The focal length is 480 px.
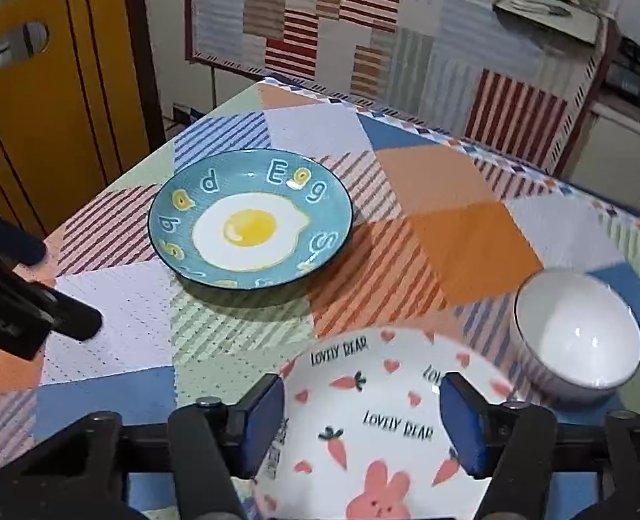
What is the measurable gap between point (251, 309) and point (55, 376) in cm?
18.0

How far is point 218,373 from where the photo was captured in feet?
1.207

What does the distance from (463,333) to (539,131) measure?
100.7cm

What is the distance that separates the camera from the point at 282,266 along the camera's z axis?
43.6 cm

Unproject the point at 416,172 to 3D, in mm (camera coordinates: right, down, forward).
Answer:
(111, -102, 551)

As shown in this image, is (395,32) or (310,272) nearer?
(310,272)

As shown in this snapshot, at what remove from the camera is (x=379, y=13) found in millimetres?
1217

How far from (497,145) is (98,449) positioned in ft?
4.512

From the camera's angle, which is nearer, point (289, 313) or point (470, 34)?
point (289, 313)

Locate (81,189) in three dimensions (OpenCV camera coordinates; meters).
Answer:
(-0.371, -0.110, 0.685)

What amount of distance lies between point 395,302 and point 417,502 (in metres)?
0.183

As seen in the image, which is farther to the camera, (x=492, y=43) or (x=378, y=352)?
(x=492, y=43)

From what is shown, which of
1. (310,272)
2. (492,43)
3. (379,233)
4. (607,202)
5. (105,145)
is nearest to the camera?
(310,272)

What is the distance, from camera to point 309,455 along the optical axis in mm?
309

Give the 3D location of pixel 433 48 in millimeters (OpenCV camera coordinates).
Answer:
(299, -576, 1203)

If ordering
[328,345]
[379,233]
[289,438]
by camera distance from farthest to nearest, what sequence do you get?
1. [379,233]
2. [328,345]
3. [289,438]

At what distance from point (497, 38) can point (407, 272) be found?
3.078 feet

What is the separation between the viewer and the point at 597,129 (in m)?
1.088

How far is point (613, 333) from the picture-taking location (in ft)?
1.147

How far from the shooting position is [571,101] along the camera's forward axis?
108.3cm

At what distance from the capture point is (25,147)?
0.576 metres

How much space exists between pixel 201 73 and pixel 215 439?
5.937 feet

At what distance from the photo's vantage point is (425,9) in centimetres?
114.2
